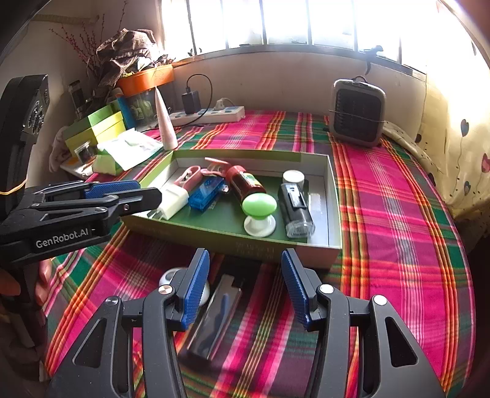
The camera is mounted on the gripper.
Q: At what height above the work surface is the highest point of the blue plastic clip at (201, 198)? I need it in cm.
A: about 1.8 centimeters
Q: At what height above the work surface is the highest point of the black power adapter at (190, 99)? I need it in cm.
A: about 8.8 centimeters
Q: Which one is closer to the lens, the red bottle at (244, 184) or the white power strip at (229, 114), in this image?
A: the red bottle
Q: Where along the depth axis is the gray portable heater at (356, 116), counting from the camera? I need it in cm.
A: about 28.8 centimeters
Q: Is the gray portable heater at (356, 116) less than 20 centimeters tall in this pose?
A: yes
